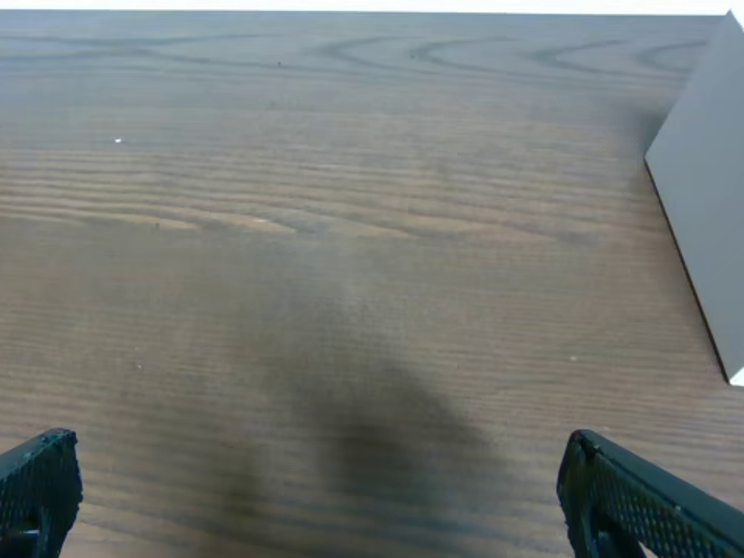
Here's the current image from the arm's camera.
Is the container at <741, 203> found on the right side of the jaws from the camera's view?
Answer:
yep
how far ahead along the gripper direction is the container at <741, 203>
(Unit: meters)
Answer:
0.167
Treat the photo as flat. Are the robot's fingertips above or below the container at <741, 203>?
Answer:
below
